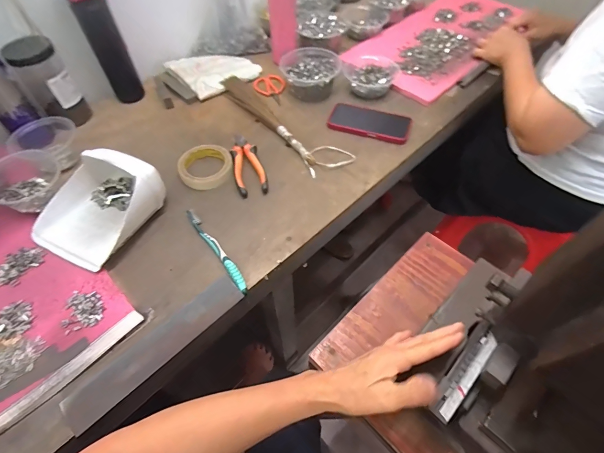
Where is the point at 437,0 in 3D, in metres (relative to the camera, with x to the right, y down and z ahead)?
(0.392, -0.654, 0.967)

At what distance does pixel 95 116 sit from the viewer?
713 mm

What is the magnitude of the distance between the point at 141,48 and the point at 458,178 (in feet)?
2.79

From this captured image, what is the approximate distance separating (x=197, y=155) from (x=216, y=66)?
0.920 feet

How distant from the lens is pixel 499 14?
0.93m

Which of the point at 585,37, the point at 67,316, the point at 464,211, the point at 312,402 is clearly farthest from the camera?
the point at 464,211

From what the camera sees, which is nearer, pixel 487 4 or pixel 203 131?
pixel 203 131

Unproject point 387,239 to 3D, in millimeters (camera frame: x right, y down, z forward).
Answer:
(304, 47, 1184)

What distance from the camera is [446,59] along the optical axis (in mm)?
815

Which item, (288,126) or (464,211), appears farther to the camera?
(464,211)

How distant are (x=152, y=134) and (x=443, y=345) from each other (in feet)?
2.13

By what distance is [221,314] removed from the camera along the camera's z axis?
1.513 feet

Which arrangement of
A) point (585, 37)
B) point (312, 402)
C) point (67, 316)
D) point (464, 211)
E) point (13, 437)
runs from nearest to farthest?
point (312, 402) < point (13, 437) < point (67, 316) < point (585, 37) < point (464, 211)

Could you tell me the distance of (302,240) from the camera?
1.774 feet

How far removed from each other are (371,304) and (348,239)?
0.84 metres

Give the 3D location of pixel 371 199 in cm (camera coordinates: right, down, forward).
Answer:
(13.3, -5.2, 63.9)

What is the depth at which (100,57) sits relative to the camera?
0.69 meters

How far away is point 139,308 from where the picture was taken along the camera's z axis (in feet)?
1.54

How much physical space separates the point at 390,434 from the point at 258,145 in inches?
20.72

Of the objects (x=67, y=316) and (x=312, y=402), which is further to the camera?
(x=67, y=316)

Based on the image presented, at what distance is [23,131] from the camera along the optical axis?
633 millimetres

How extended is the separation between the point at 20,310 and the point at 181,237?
23.0 cm

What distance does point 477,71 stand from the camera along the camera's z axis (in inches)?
31.23
